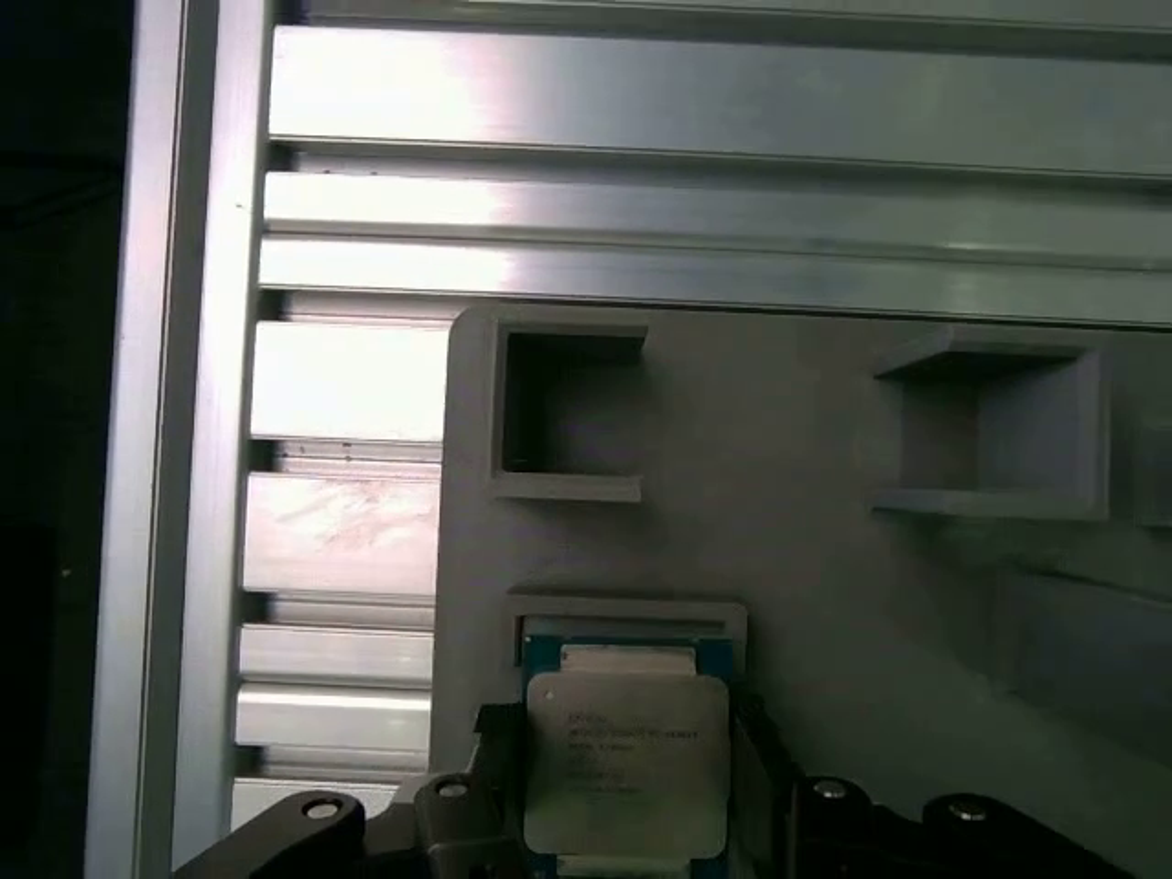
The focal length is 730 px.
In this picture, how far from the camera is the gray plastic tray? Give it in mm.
183 mm
